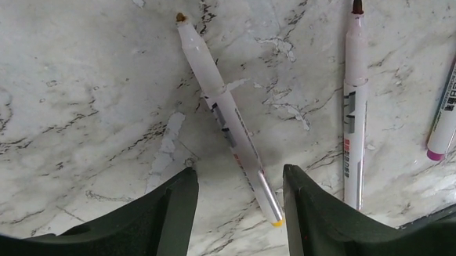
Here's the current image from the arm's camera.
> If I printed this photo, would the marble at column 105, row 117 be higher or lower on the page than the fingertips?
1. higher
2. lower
1
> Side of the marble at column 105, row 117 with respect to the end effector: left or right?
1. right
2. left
2
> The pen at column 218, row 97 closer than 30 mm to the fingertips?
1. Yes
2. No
2
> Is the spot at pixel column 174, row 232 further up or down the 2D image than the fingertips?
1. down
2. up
1
